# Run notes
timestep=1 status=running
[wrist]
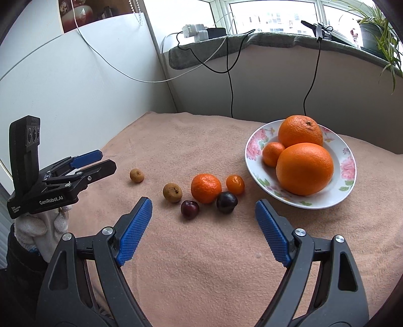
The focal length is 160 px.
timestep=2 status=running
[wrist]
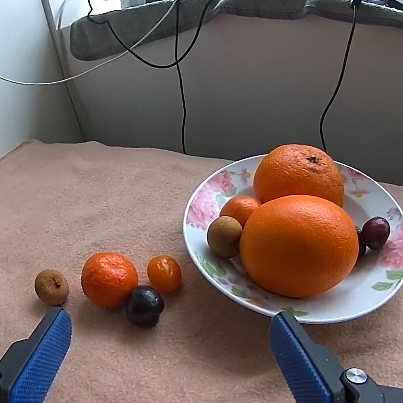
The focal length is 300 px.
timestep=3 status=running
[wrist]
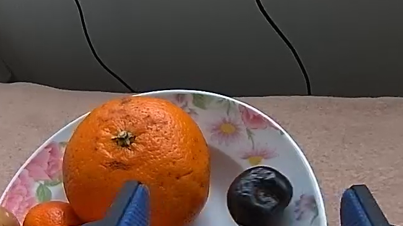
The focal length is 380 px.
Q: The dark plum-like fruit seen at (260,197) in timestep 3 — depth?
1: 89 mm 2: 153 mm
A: 2
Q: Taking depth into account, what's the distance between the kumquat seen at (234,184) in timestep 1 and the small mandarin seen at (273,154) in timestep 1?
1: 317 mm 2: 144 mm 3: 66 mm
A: 3
